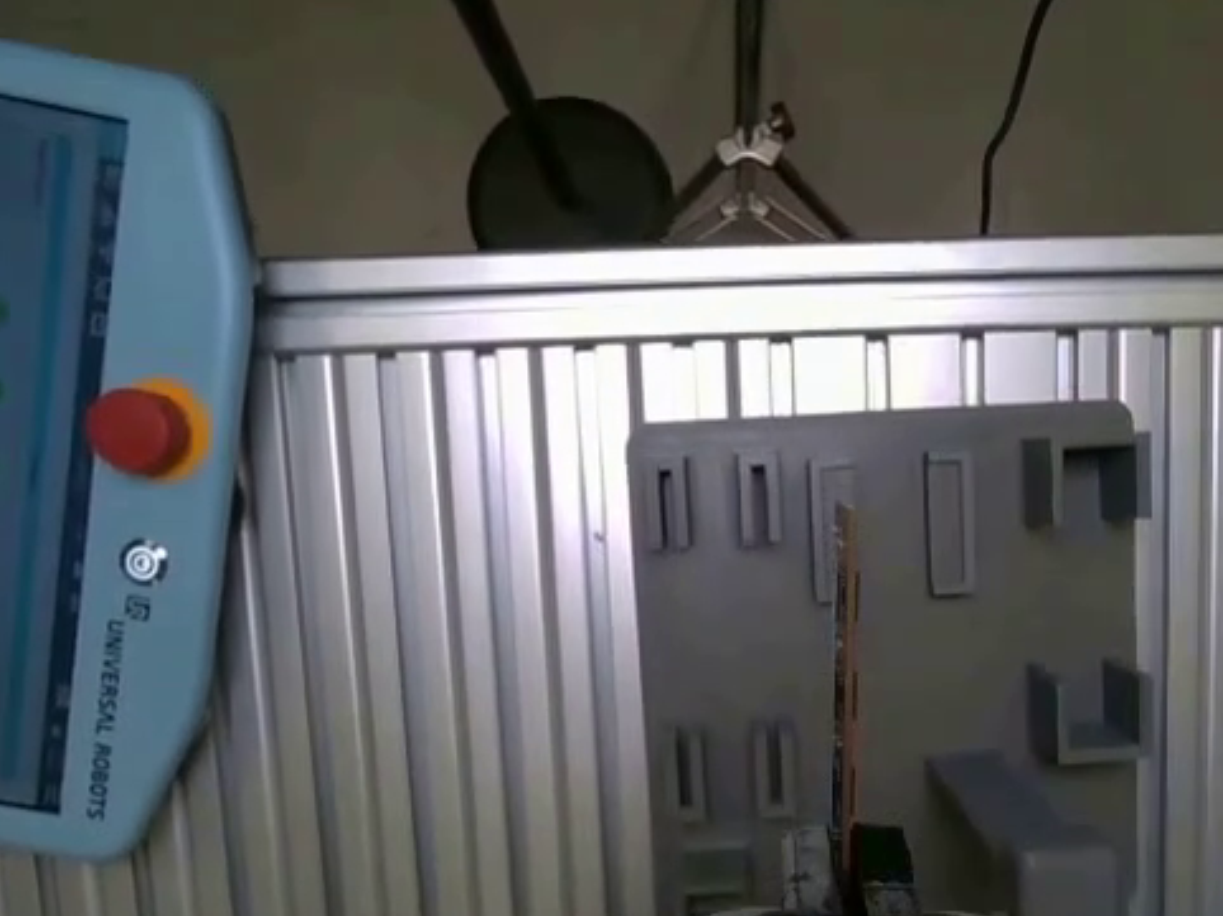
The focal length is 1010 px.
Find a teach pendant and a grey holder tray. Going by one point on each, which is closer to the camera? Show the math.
Teach pendant: at (52, 485), depth ~ 36.8 cm
Grey holder tray: at (995, 719), depth ~ 42.1 cm
Depths: 36.8 < 42.1
Closer to the camera: teach pendant
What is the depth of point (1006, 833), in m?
0.314
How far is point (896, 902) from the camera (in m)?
0.134
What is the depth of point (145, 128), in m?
0.347
